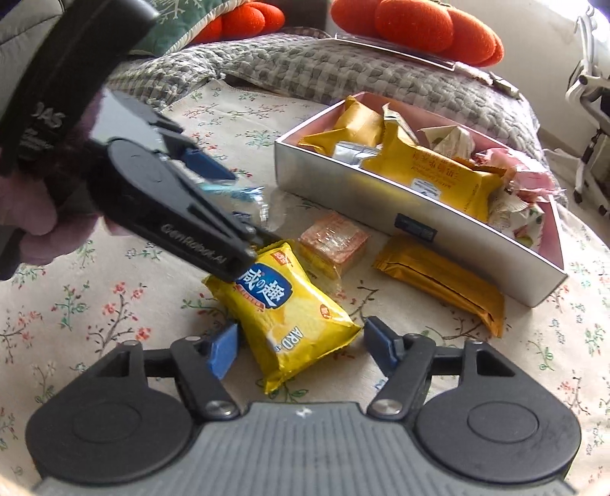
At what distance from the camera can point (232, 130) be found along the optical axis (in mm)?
308

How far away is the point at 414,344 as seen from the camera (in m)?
0.088

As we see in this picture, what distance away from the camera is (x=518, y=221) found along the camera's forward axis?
0.159 meters

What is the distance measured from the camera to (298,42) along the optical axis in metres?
0.414

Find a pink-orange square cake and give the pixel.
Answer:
(333,244)

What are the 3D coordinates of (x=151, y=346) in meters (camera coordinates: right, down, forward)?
(-0.091, 0.052, 0.148)

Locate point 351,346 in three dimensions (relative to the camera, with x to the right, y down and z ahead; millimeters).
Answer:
(27, 49, 153)

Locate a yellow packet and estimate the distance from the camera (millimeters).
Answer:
[289,316], 139 millimeters

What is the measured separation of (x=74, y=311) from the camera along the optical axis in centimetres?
15.3

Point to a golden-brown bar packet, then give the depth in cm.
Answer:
[438, 282], 16.8 cm

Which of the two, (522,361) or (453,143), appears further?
(453,143)

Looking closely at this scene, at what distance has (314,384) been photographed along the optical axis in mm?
139

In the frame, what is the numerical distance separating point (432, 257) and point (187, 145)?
190 millimetres

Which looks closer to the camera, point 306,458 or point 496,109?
point 306,458

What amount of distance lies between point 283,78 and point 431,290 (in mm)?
391

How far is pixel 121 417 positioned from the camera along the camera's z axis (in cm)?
4.5

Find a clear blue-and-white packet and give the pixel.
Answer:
(244, 192)

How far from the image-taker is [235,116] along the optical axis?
1.088ft

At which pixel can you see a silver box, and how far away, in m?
(343, 187), 0.202 m

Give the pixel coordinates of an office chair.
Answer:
(582, 170)

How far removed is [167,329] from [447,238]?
19.3cm

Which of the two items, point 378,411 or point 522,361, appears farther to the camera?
point 522,361

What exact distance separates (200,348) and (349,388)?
0.271ft
